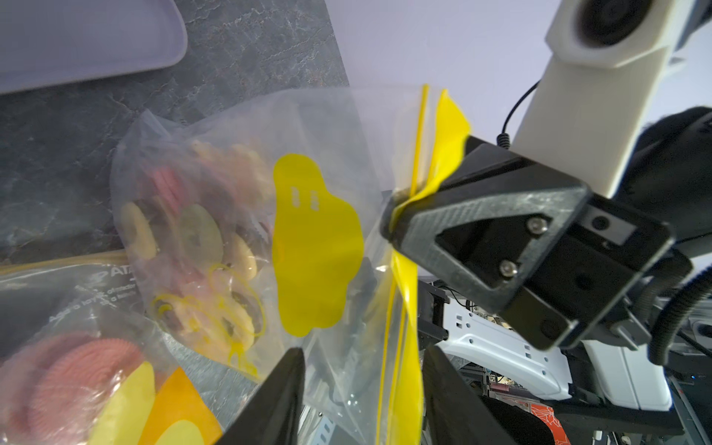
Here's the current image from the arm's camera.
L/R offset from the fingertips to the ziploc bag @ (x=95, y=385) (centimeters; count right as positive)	-13
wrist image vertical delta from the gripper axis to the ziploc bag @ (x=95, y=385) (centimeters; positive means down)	+4
